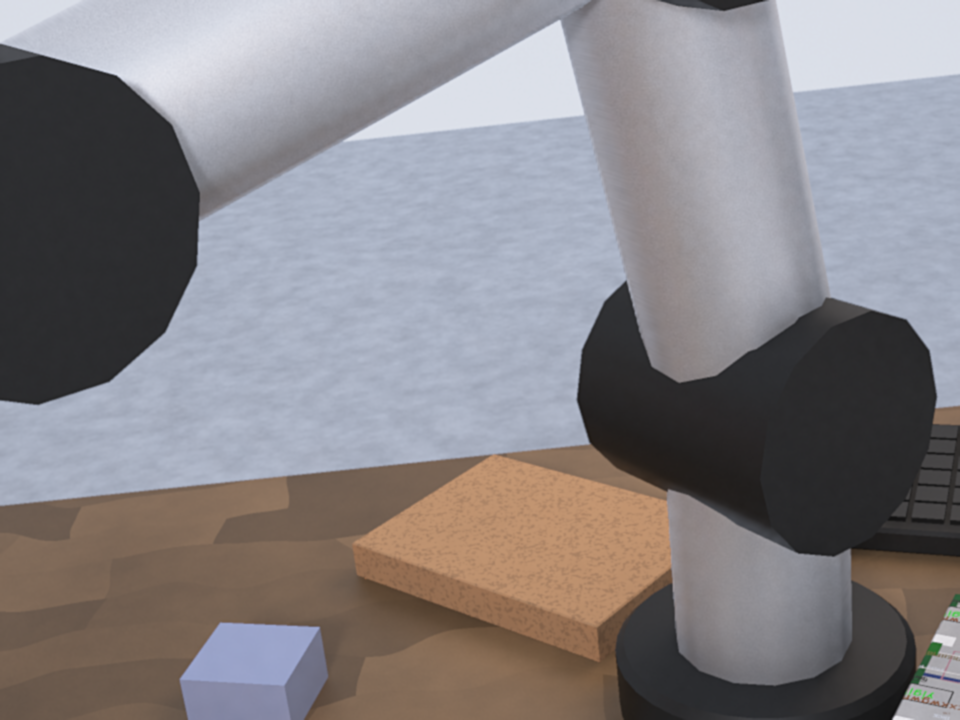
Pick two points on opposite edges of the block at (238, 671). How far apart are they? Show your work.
Actual size ≈ 6.7 cm
Endpoints: (185, 671), (326, 671)
Apparent size = 326 - 185 = 141 px
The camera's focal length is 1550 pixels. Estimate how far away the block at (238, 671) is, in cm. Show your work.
Distance = focal length · actual size / apparent size = 1550 · 6.7 / 141 = 73.7 cm
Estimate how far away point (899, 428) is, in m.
0.608
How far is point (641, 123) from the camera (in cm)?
54.0
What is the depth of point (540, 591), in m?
0.760
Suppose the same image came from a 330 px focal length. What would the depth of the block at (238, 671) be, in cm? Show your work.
Distance = focal length · actual size / apparent size = 330 · 6.7 / 141 = 15.7 cm
